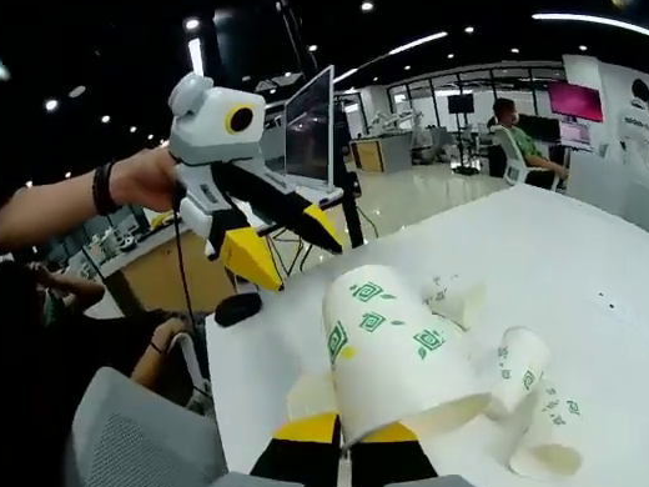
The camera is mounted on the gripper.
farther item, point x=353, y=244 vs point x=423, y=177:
point x=423, y=177
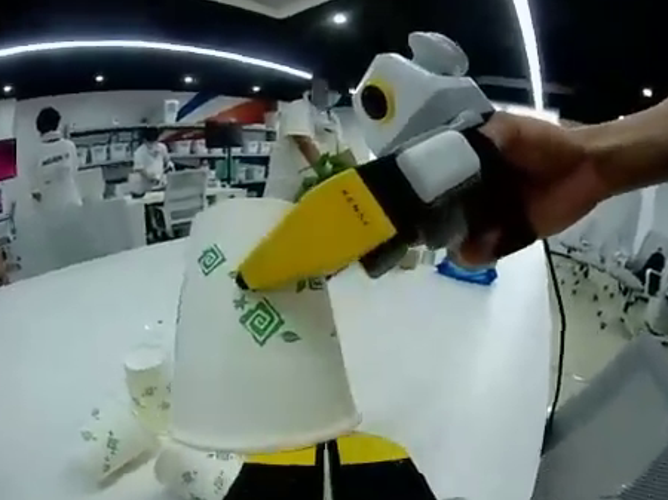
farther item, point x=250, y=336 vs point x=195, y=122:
point x=195, y=122
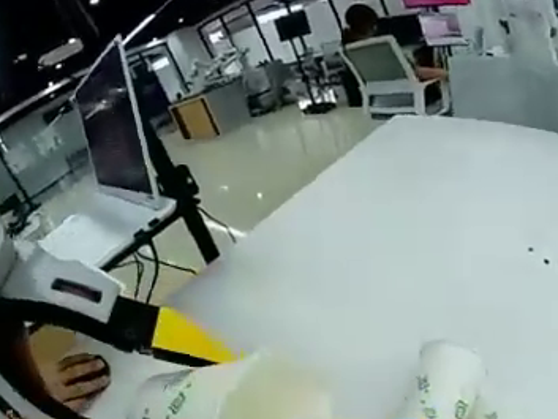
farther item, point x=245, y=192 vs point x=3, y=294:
point x=245, y=192
